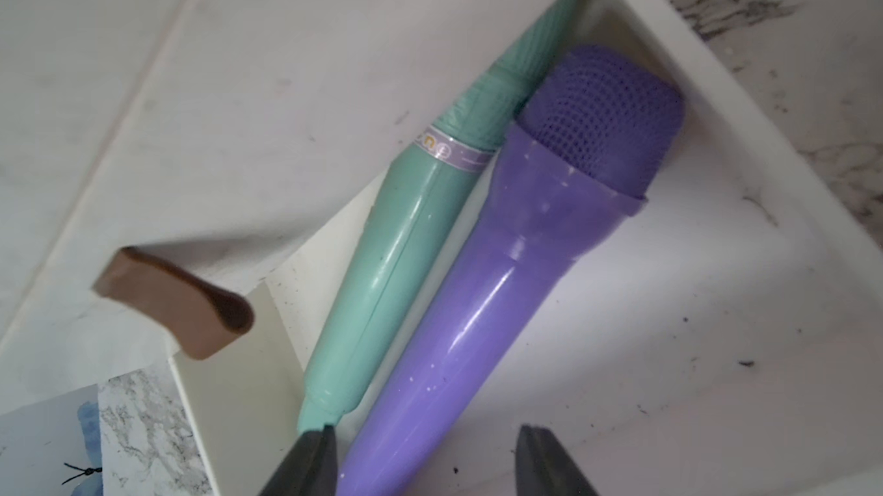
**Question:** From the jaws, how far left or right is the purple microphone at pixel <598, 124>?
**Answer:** right: 5.3 centimeters

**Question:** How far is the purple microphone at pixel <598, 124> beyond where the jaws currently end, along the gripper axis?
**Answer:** about 6.3 centimeters

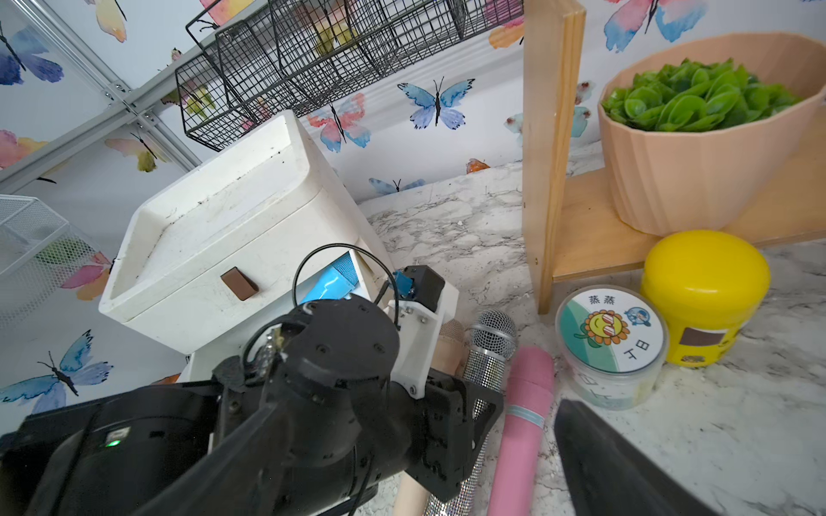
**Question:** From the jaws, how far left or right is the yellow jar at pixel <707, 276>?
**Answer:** right: 22.2 centimeters

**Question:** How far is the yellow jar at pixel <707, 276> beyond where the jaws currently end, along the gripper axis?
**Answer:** about 13.0 centimeters

